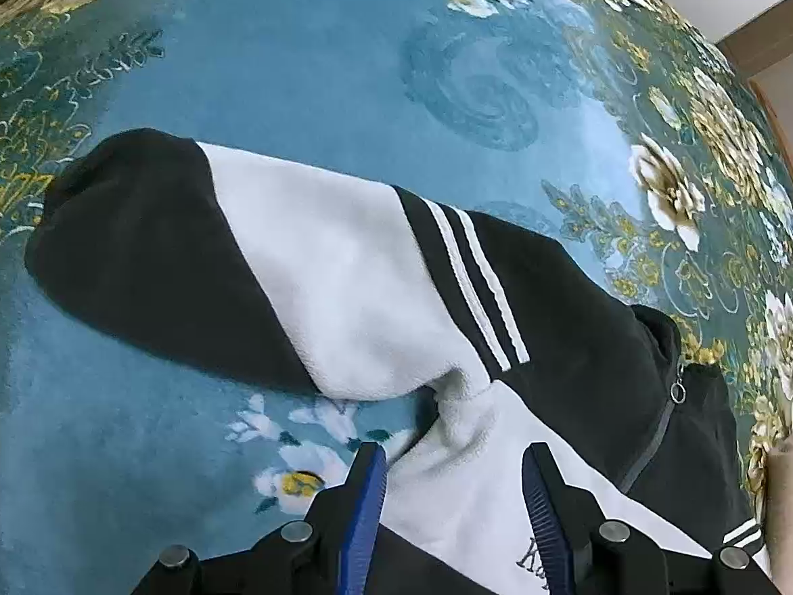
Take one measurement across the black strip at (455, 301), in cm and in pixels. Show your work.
True size ≈ 13.7 cm
Edge pixels: (407, 191), (487, 373)
Size in the image = √((487 − 407)² + (373 − 191)²) = 199 px
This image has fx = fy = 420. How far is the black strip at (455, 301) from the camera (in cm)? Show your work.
Depth = focal length × true size ÷ size in the image = 420 × 13.7 ÷ 199 = 28.9 cm
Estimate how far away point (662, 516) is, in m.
0.32
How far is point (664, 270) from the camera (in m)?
0.42
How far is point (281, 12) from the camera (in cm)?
28.0
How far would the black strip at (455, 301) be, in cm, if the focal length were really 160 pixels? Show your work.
Depth = focal length × true size ÷ size in the image = 160 × 13.7 ÷ 199 = 11.0 cm
